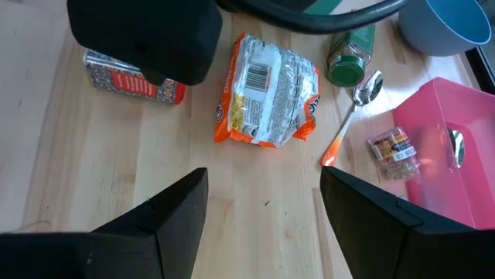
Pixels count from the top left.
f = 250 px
What planar move lines the claw up with the pink bin near (x=452, y=191), no forward motion? Roughly is fine. Spell it out.
Right by twenty-one centimetres and down by nine centimetres.
need to line up on the green spice jar near (x=351, y=47), how much each way
Roughly is fine. Spell it out.
Right by twelve centimetres and up by five centimetres.
Could you estimate how far the orange-handled spoon near (x=366, y=90) is from the fingertips of the gripper? Roughly is fine. Spell it out.
Twenty-eight centimetres.
left or right to line up w/ the ramen packet near (x=271, y=95)?
Right.
How far in front of the end effector tip, along its axis, is the pink bin near (x=452, y=191)? Roughly is fine. Spell it out.
Fourteen centimetres.
